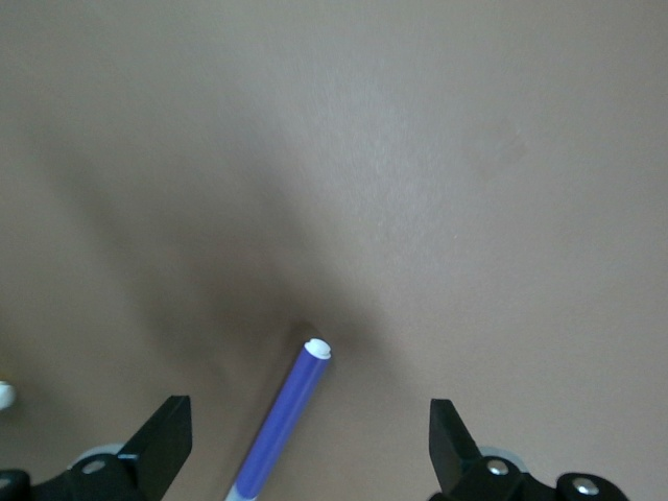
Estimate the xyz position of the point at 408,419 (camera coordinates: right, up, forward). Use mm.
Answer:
(41, -94, 231)

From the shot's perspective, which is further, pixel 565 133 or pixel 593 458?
pixel 593 458

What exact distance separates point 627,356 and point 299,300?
192mm

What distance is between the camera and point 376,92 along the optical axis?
0.206m

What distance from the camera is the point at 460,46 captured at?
8.06 inches

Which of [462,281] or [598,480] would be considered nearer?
[598,480]

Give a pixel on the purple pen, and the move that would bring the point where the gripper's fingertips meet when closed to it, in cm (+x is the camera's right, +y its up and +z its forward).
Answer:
(279, 419), offset (-2.1, -2.6, 5.2)

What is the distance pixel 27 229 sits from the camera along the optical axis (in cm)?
20.7

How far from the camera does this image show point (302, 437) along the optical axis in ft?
0.754

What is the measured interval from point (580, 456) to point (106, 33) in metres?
0.348

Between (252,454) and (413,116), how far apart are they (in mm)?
200

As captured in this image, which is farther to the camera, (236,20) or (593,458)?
(593,458)

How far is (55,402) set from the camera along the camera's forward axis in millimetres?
220

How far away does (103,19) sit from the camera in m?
0.195

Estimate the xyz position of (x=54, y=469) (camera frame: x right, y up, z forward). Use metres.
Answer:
(-0.158, -0.120, 0.225)

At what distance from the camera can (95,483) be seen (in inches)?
3.82

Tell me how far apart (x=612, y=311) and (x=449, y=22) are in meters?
0.182

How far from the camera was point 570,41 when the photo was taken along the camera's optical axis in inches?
8.14
